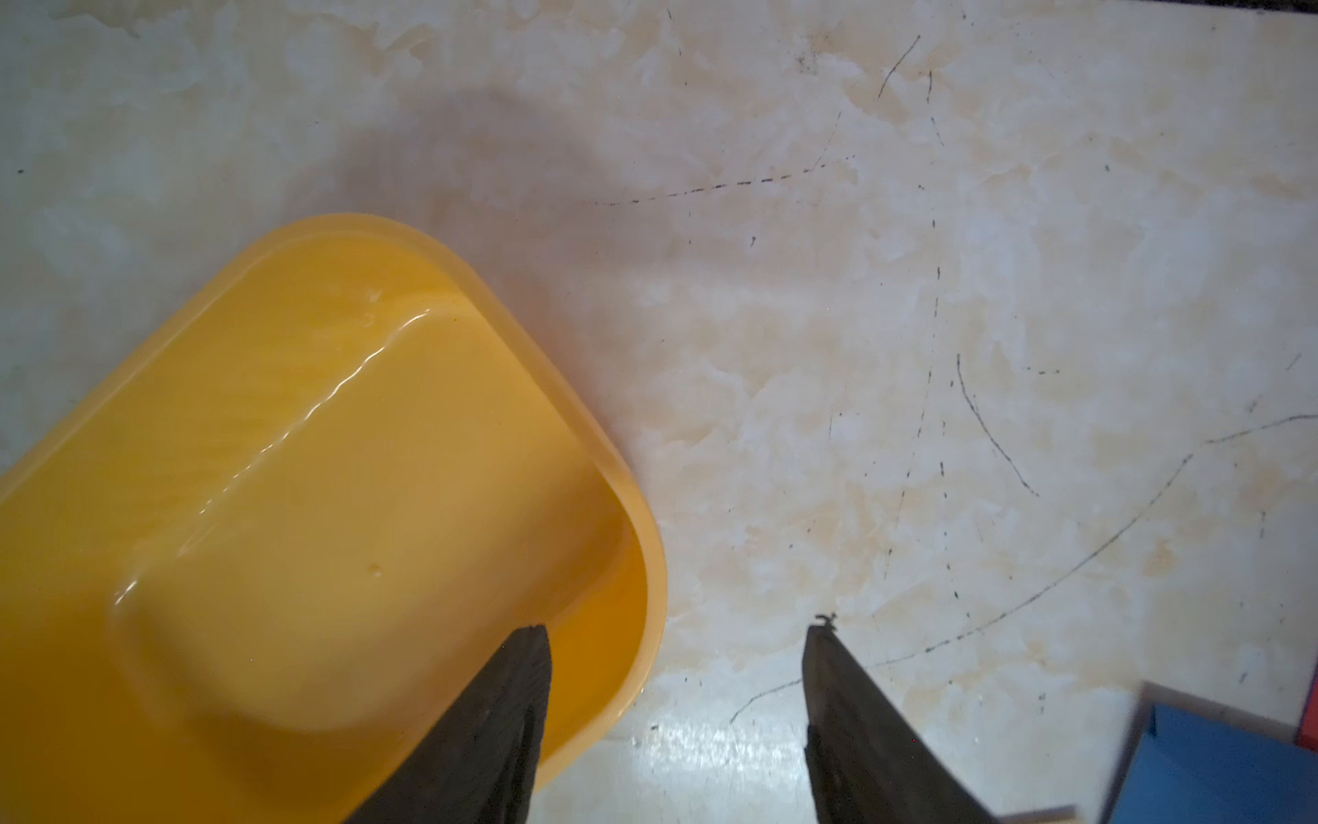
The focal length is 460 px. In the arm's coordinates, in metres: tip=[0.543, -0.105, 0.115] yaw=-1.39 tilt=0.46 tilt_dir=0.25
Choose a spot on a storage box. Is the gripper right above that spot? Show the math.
Storage box: at (653, 544)
Where the gripper would land: (668, 589)
Offset right in the image ≈ -0.004 m
Offset up in the image ≈ 0.012 m
Image right, in the arm's axes = (cos(yaw), sin(yaw)) = (cos(-1.39), sin(-1.39)) = (0.180, -0.984)
Image up, in the arm's axes = (-sin(yaw), cos(yaw)) = (0.984, 0.180)
Move = offset right × image right + offset up × image up = -0.004 × (0.180, -0.984) + 0.012 × (0.984, 0.180) = (0.011, 0.006) m
Goal = tip + move = (0.543, -0.105) + (0.011, 0.006) = (0.554, -0.099) m
Distance to move = √(0.011² + 0.006²) = 0.013 m
Lined up (within 0.02 m)? 0.013 < 0.02, so yes
